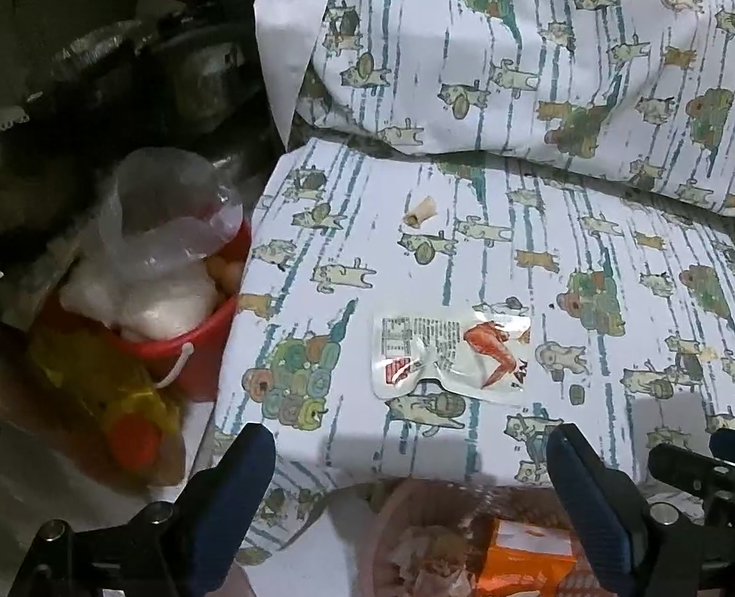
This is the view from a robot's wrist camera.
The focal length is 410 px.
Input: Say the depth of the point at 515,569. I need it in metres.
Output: About 0.33 metres.
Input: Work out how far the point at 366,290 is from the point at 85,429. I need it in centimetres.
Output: About 41 centimetres.
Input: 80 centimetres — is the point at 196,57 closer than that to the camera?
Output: Yes.
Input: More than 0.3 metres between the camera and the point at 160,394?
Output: Yes.
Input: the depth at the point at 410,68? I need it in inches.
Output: About 15 inches.
